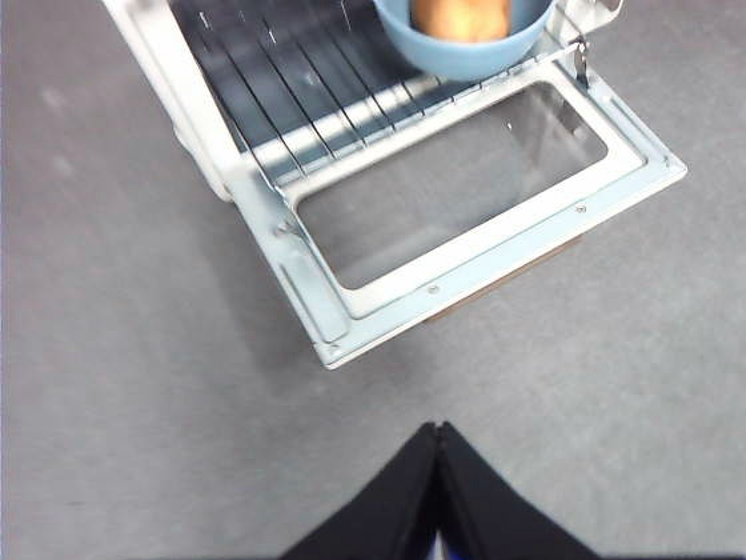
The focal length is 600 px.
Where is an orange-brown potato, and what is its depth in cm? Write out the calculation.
Location: (460, 20)
Opposite edges: (414, 21), (509, 21)
Size in pixels = 509 - 414 = 95 px
Real size ≈ 6.6 cm
Distance from the camera = focal length · real size / size in pixels = 600 · 6.6 / 95 = 41.7 cm
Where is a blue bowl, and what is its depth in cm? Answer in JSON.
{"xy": [454, 60], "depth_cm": 40.1}
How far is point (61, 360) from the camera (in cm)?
42.5
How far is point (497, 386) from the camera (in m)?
0.422
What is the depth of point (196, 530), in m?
0.384
